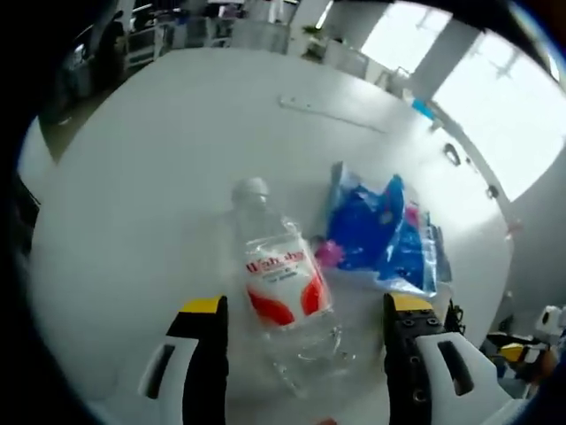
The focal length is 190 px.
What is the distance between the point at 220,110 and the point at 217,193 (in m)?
0.177

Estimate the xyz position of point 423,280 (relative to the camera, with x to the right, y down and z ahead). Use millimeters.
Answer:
(103, 53, 127)

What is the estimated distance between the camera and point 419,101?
127.6cm

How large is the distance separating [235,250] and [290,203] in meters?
0.079

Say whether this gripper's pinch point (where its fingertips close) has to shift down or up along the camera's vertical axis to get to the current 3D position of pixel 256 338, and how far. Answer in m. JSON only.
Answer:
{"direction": "down", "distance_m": 0.047}

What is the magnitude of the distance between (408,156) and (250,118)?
37.8cm

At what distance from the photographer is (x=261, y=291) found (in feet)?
0.326

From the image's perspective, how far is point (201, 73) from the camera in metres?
0.321

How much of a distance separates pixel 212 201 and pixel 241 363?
153 millimetres

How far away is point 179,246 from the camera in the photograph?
0.462ft

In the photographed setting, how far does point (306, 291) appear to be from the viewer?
0.103 metres

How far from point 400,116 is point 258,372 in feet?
2.830

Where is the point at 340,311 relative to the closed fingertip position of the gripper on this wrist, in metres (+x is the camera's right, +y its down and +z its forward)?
(0.040, 0.039, 0.036)

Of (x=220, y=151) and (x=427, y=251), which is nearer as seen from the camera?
(x=427, y=251)

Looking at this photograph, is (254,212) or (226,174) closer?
(254,212)

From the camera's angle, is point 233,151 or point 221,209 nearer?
point 221,209

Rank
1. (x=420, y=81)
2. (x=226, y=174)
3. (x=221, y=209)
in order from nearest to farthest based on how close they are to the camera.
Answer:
(x=221, y=209), (x=226, y=174), (x=420, y=81)

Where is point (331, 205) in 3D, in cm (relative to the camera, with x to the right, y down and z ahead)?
(3.2, -1.2, 19.4)

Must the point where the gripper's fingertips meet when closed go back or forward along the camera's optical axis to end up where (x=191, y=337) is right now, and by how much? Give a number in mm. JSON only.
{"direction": "back", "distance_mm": 64}

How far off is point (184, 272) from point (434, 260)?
22.6 centimetres

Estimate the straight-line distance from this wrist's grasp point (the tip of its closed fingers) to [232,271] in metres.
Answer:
0.061

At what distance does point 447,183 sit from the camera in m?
0.442

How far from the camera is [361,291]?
178 millimetres

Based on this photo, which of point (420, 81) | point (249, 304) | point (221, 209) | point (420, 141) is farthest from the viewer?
point (420, 81)

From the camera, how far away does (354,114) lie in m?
0.411

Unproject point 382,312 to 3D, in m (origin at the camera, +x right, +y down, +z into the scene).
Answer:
(0.089, 0.103, 0.173)

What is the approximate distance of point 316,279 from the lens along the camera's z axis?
11.2 cm
